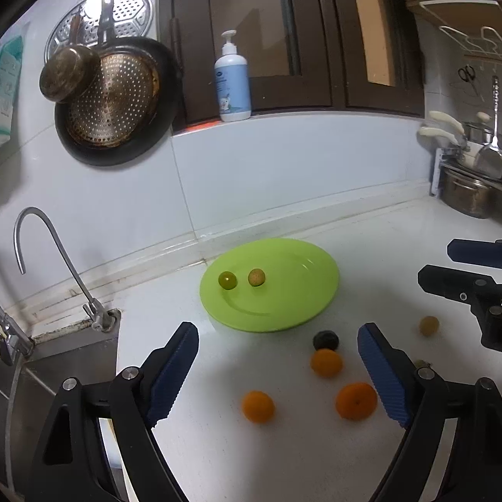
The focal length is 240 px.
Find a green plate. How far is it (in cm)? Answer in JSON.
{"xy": [300, 305], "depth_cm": 32.6}
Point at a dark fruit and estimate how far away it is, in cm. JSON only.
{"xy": [325, 340], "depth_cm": 25.8}
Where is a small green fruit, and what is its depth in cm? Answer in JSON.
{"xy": [227, 279], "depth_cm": 36.6}
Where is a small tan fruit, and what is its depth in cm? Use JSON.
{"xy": [256, 277], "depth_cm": 37.0}
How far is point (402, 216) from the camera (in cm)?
53.9
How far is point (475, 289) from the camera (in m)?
0.094
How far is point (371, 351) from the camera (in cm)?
9.3
